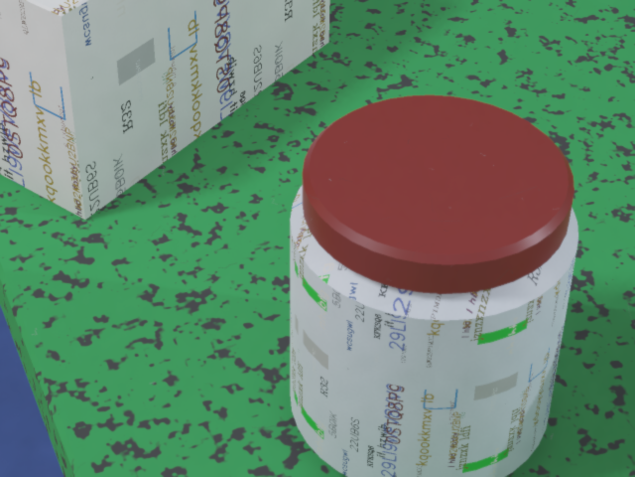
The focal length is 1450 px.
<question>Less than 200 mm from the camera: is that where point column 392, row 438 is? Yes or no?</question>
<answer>no</answer>
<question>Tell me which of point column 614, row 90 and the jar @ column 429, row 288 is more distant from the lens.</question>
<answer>point column 614, row 90</answer>
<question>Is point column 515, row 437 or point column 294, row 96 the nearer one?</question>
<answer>point column 515, row 437</answer>
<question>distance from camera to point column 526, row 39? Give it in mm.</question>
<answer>681</answer>
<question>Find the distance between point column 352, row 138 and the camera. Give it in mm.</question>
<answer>446</answer>
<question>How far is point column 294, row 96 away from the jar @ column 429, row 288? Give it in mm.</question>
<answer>247</answer>
